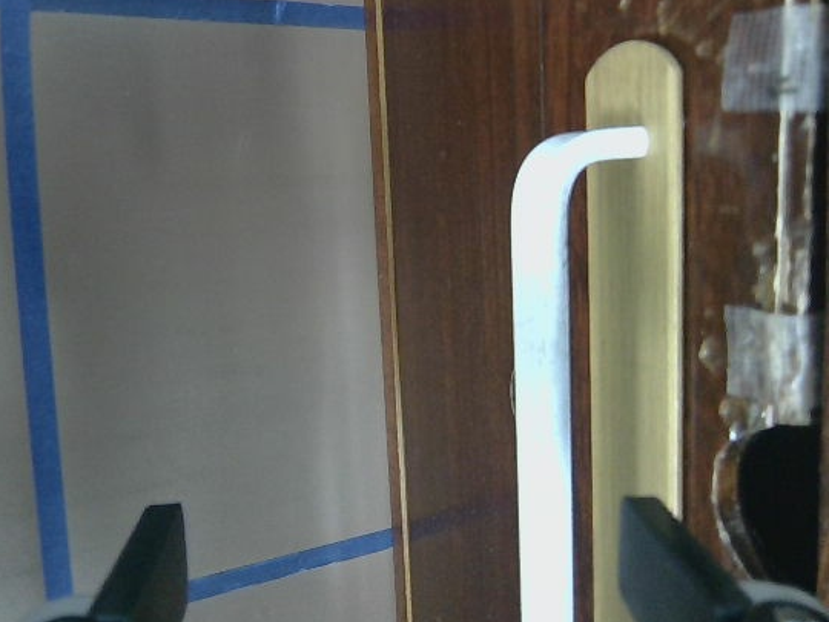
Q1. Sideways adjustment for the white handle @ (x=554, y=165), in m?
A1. right: 0.038

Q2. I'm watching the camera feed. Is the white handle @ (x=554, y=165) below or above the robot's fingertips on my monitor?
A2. above

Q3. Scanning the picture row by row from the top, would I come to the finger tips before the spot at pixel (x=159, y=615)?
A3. yes

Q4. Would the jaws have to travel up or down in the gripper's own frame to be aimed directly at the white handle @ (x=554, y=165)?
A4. up

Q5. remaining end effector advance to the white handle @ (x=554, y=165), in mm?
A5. 17

